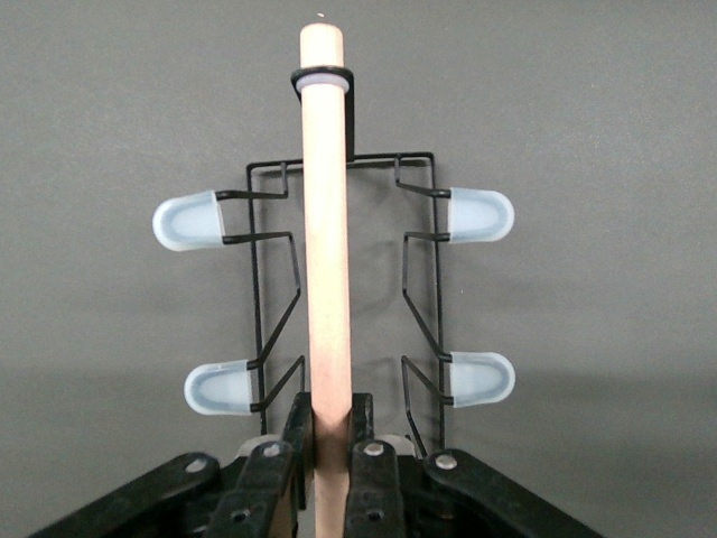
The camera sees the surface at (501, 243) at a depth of 31.8 cm.
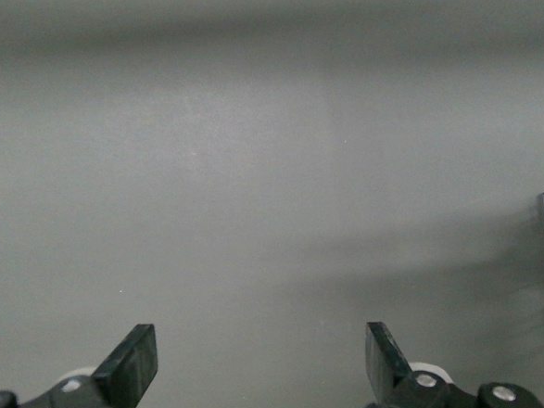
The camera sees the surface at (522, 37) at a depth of 52.2 cm.
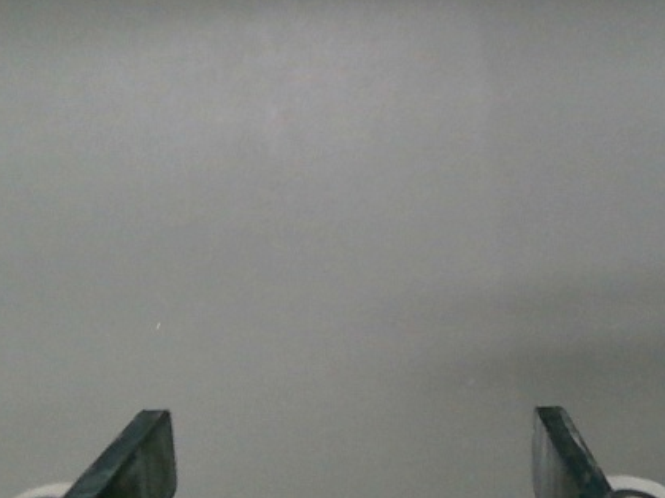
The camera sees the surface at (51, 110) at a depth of 64.3 cm.
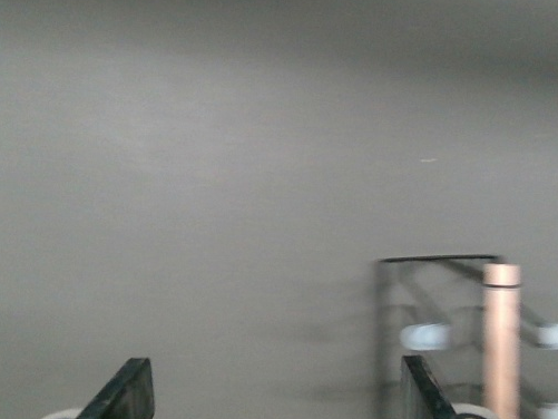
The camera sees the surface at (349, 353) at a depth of 47.9 cm.
